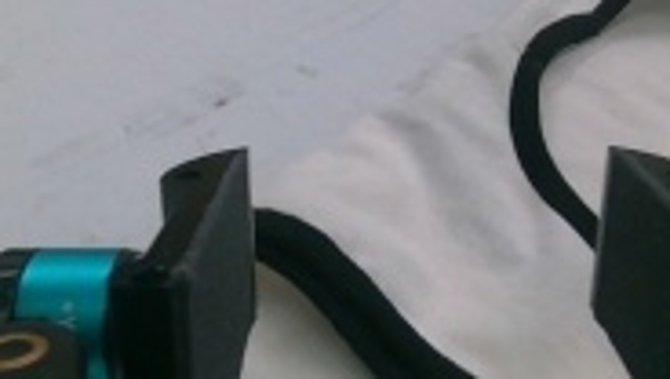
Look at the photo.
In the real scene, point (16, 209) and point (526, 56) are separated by 166 millimeters, point to point.
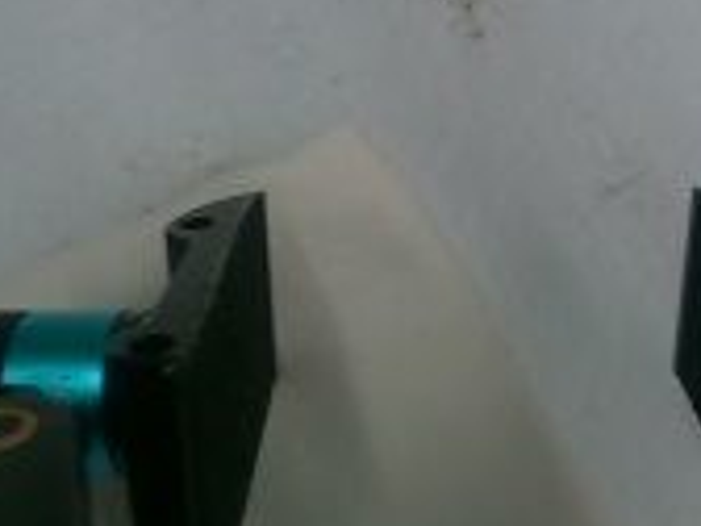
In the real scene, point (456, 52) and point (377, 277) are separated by 38 millimeters, point to point.
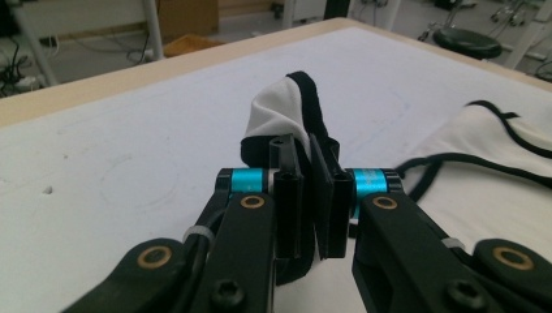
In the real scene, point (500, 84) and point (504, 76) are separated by 42 millimeters, point to point.
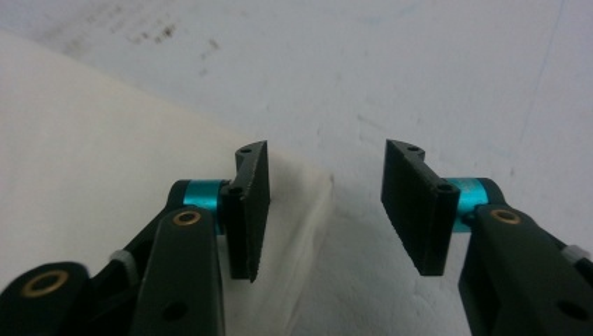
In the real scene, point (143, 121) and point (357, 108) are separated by 95 millimeters, point to point.
